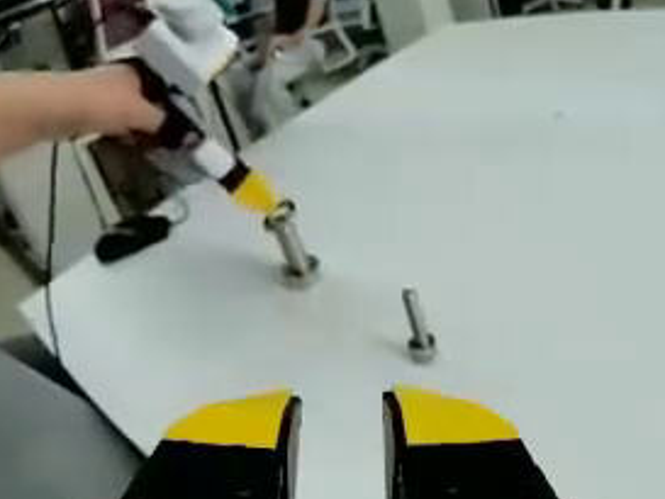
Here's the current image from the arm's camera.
Looking at the surface at [152, 59] and the surface at [600, 453], the camera sits closer to the surface at [600, 453].
From where the picture was taken, the surface at [18, 169] is about one hundred eighty-three centimetres away.
Of the two, the surface at [49, 356] and the surface at [541, 327], the one nearest the camera is the surface at [541, 327].
The distance between the lens and the surface at [230, 91] is two hundred forty-nine centimetres.
The segment joining the surface at [18, 169] and the surface at [541, 327] has a length of two hundred ten centimetres.
A string stretched from the surface at [230, 91] to the surface at [320, 439] would measure two hundred forty-one centimetres.
Judging by eye, the surface at [320, 439] is thirty-two centimetres from the camera.
